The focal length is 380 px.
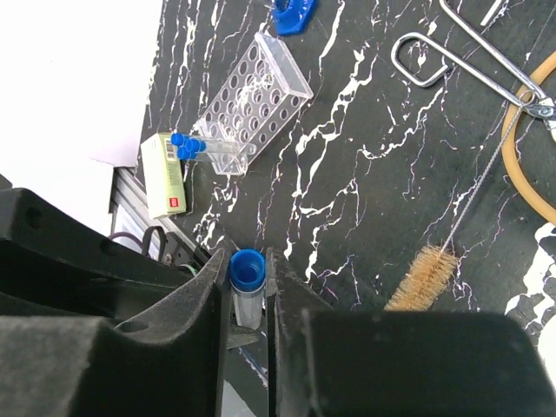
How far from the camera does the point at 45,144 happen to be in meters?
0.601

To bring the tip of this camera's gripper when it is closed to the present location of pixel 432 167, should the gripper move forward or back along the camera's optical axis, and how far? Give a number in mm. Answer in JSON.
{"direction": "forward", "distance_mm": 131}

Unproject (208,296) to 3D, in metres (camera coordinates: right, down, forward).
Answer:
(-0.017, 0.022, 0.092)

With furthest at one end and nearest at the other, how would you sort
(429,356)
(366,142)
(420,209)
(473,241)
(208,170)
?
1. (208,170)
2. (366,142)
3. (420,209)
4. (473,241)
5. (429,356)

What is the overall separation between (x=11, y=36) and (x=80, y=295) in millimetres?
529

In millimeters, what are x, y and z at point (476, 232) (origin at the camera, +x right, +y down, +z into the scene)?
(136, 16, 260)

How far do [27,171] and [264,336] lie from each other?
1.575 ft

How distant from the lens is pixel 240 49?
0.434 m

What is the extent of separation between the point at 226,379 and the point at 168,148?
1.043 feet

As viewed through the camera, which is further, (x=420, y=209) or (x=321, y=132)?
(x=321, y=132)

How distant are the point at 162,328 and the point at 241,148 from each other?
34.4 cm

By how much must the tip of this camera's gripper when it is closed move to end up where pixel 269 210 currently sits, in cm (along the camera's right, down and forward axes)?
(0.2, -1.7, 25.9)

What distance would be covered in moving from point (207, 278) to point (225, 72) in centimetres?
39.7

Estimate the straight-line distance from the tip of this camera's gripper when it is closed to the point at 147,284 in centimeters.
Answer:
4.7

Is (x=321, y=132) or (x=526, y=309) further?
(x=321, y=132)

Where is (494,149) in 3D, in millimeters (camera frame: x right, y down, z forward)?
(142, -39, 250)

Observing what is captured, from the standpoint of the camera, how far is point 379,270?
1.034 feet

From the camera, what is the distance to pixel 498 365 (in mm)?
31

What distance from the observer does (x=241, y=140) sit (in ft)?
1.369

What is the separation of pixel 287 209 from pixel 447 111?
0.582 ft

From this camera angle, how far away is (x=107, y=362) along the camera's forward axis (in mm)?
37

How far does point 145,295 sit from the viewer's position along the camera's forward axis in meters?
0.162

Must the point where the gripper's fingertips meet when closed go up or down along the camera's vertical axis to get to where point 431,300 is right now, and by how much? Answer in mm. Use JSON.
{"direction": "down", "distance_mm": 47}

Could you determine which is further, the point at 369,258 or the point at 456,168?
the point at 369,258

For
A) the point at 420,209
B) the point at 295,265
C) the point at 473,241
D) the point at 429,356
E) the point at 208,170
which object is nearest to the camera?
the point at 429,356

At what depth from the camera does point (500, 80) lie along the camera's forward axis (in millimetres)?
245

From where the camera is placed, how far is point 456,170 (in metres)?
0.268
